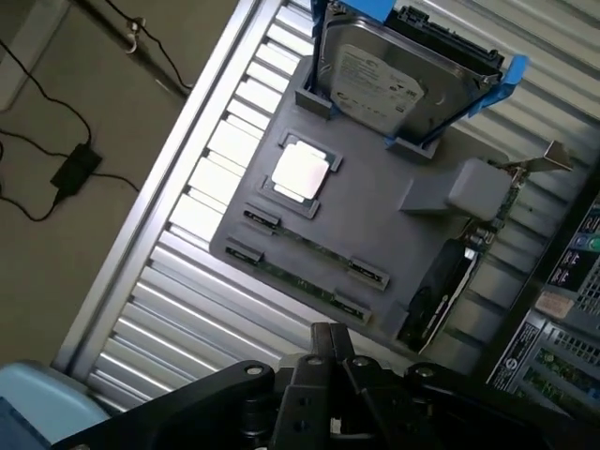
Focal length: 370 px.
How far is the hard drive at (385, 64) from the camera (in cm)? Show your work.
True size ≈ 9.9 cm
Edge pixels: (321, 31), (468, 107)
Size in pixels = √((468 - 321)² + (107 - 31)²) = 165 px
Distance from the camera = focal length × true size / size in pixels = 370 × 9.9 / 165 = 22.2 cm
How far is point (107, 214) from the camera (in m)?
1.23
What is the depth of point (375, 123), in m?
0.32
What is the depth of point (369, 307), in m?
0.34
